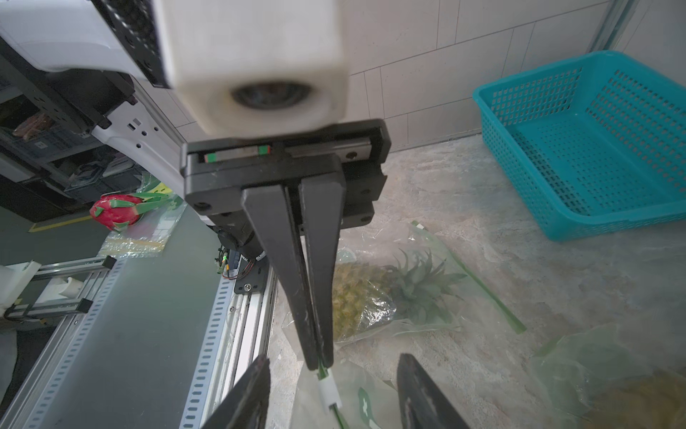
[request] How far left or right should I steer the arm to line up with the green zip strip at column 518, row 326 (cm)?
[reply] 27.8 centimetres right
[request] How far does the arm still need to advance before the fingertips are even with the green zip strip at column 518, row 326 (cm)?
[reply] About 20.2 centimetres
